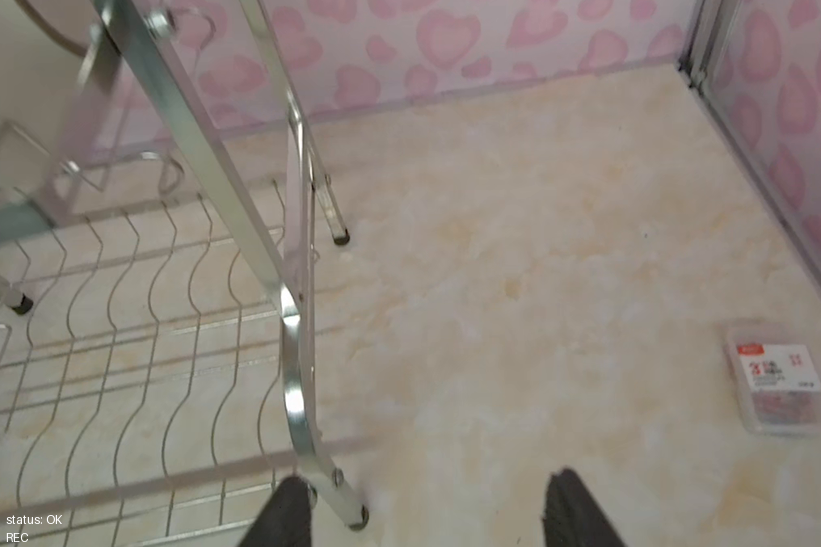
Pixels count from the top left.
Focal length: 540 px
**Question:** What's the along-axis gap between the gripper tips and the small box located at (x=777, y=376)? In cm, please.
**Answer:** 22.1 cm

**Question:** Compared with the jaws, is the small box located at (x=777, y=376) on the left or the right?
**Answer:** right

